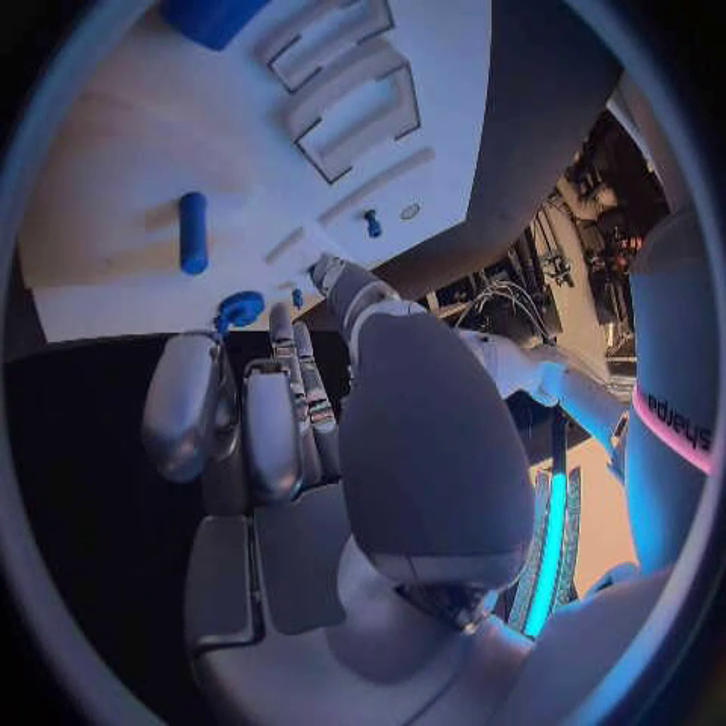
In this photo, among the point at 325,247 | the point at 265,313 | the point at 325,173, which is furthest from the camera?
the point at 265,313

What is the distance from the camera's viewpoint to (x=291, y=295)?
0.280 m

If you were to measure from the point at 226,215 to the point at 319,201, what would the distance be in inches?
3.02

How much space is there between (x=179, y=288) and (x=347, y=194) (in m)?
0.176

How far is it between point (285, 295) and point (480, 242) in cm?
40.2

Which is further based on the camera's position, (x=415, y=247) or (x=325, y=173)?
(x=415, y=247)

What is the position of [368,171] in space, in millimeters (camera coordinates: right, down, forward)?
(8, -121, 137)

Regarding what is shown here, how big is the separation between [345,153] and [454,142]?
0.344 ft

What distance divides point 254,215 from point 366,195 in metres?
0.095

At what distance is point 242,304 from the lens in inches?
8.91

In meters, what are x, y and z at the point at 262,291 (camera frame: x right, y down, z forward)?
(-0.122, -0.071, 0.239)

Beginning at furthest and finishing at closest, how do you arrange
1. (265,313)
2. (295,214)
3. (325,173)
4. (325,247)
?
1. (265,313)
2. (325,247)
3. (295,214)
4. (325,173)

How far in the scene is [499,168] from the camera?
16.6 cm

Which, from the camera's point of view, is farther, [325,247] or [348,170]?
[325,247]

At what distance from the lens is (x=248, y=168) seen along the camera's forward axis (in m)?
0.097

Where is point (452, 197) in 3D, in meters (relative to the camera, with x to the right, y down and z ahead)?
(0.115, -0.159, 0.202)

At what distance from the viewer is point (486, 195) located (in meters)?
0.214

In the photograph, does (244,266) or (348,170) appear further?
(244,266)

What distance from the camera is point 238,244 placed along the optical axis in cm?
15.3

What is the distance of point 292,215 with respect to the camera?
0.153 metres

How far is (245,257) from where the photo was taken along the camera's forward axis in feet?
0.568

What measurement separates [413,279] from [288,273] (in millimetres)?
317

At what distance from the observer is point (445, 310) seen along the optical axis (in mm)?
1399
